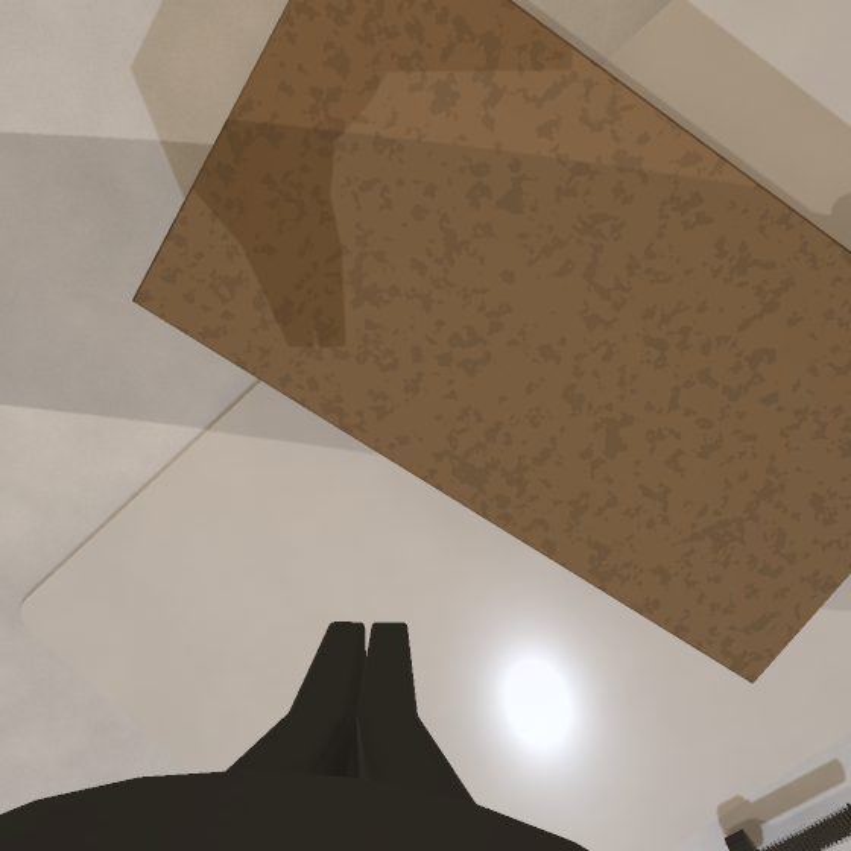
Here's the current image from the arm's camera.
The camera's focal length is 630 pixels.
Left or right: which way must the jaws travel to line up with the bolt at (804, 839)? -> Right
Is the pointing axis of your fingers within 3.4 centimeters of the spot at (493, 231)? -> No
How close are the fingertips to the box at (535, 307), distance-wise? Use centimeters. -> 8.1 centimeters
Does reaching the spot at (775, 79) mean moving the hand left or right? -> Right
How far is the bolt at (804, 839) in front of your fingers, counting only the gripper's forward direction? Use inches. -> 3.9 inches
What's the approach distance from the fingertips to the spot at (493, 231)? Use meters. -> 0.055 meters
